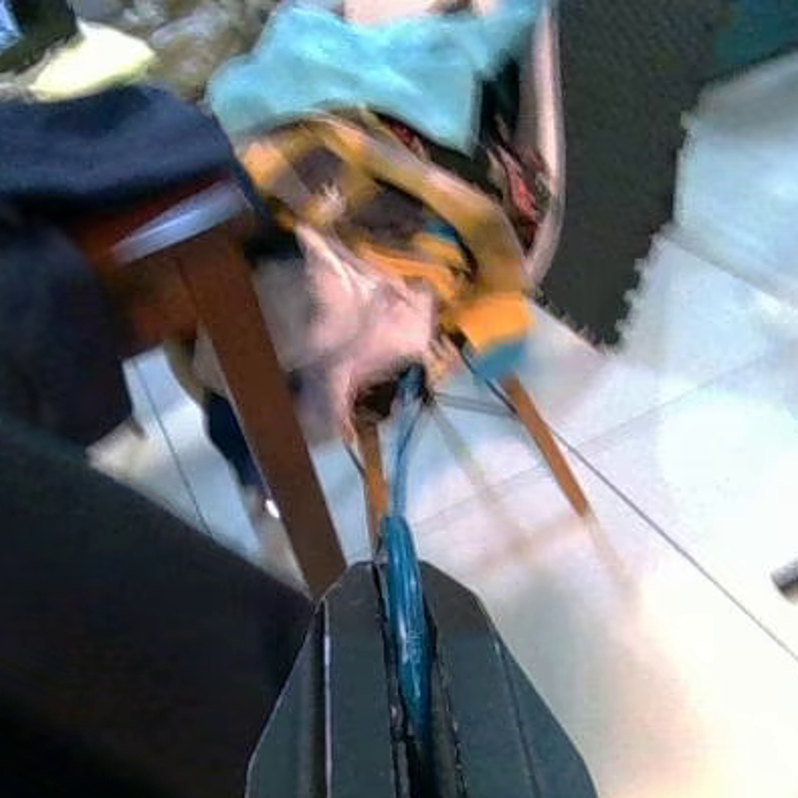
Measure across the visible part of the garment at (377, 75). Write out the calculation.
True span: about 25.0 cm
Opposite edges: (215, 75), (491, 75)
Apparent span = 491 - 215 = 276 px
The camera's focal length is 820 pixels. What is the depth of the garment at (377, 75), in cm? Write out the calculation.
Depth = focal length * true span / apparent span = 820 * 25.0 / 276 = 74.3 cm
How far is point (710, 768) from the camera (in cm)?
81.0
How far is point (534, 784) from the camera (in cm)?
6.9
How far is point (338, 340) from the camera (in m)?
0.687
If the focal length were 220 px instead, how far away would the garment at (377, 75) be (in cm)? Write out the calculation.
Depth = focal length * true span / apparent span = 220 * 25.0 / 276 = 19.9 cm
